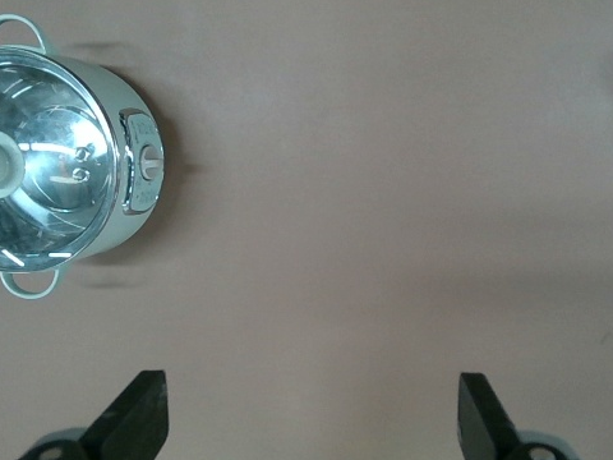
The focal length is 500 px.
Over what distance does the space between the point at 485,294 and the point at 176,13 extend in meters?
0.541

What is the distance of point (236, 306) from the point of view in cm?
68.7

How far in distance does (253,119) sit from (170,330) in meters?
0.312

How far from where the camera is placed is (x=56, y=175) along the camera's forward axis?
2.060ft

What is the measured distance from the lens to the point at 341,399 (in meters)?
0.692

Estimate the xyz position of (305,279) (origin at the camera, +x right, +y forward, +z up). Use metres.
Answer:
(0.000, 0.669, -0.065)

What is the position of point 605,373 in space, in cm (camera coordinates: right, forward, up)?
(40.4, 64.1, -19.4)

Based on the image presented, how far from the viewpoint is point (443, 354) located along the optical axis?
66.3 centimetres

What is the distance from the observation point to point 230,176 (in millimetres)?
658

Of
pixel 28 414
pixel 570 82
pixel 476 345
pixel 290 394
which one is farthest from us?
pixel 28 414

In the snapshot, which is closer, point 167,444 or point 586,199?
point 586,199

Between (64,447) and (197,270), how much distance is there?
57.7cm

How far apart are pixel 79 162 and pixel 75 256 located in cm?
13.2

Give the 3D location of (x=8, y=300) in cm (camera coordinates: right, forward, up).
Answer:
(-41.7, 72.6, -9.9)

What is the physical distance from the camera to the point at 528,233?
0.623m

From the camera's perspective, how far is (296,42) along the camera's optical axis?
0.619 metres

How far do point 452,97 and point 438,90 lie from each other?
0.066 feet

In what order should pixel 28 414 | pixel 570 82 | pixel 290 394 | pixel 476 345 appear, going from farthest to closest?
pixel 28 414 → pixel 290 394 → pixel 476 345 → pixel 570 82

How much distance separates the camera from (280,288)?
675mm

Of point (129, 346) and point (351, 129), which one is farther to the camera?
point (129, 346)

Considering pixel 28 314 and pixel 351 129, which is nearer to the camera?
pixel 351 129

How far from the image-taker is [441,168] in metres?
0.623
